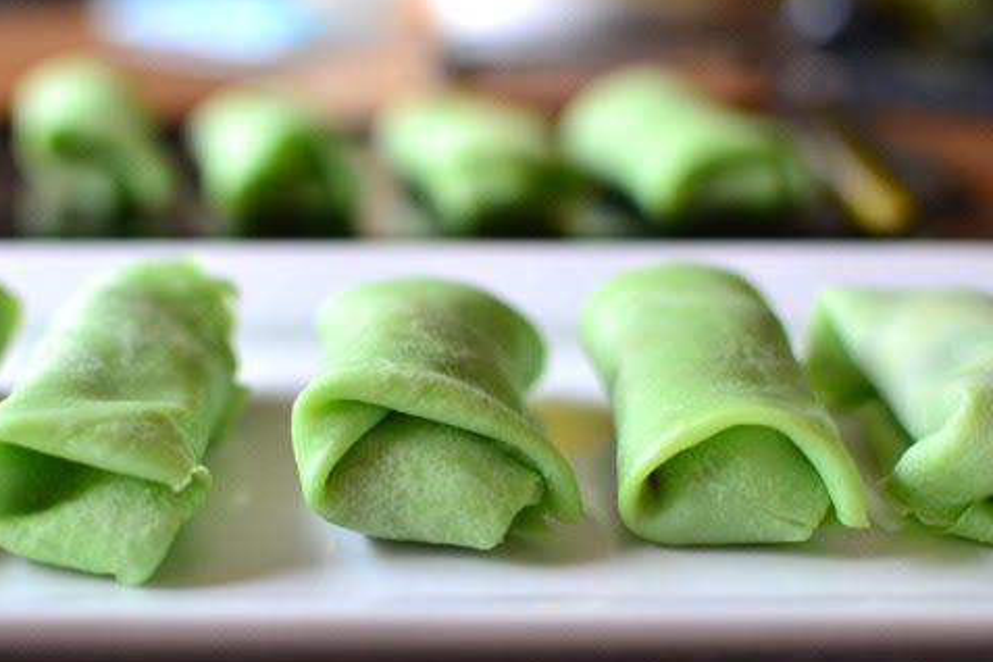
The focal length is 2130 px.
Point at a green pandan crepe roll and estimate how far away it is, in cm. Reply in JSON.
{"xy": [111, 423], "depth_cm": 39.0}
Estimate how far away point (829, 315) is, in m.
0.473
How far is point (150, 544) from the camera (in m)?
0.386
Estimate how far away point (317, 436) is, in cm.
40.0
